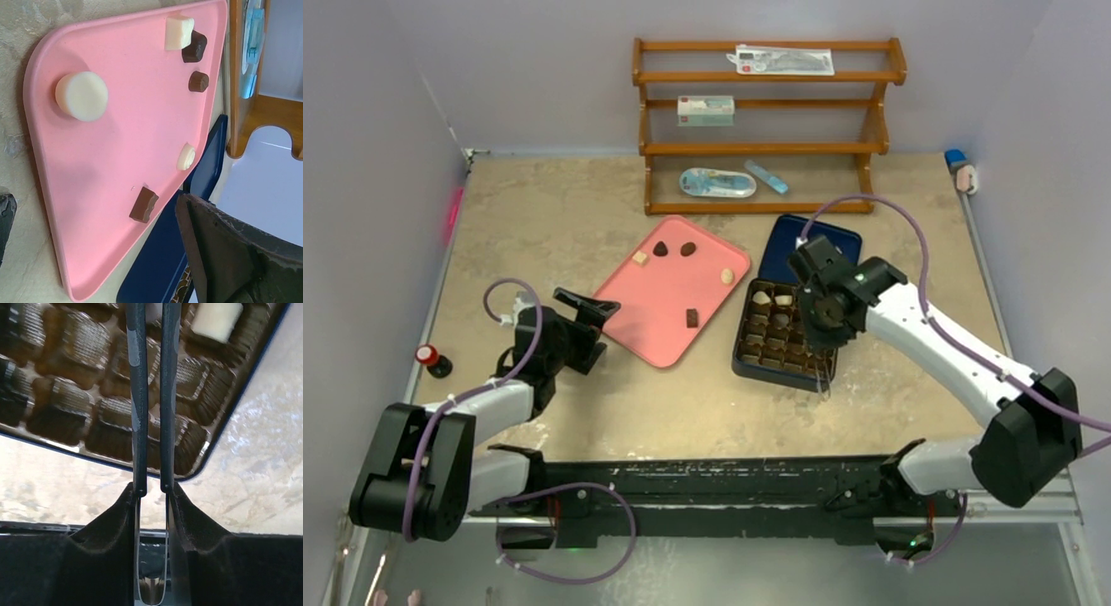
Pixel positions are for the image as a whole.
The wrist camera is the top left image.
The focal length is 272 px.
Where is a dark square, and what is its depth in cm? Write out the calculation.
Pixel: (144, 204)
Edges: (137, 220), (151, 191)
Apparent span = √((151 − 137)² + (220 − 191)²) = 32 px
Physical span ≈ 3.5 cm
Depth = focal length × physical span ÷ apparent span = 272 × 3.5 ÷ 32 = 29.8 cm
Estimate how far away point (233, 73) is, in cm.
42.4
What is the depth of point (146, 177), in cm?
29.5
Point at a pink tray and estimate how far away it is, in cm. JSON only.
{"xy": [120, 145], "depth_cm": 22.9}
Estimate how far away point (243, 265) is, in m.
0.083
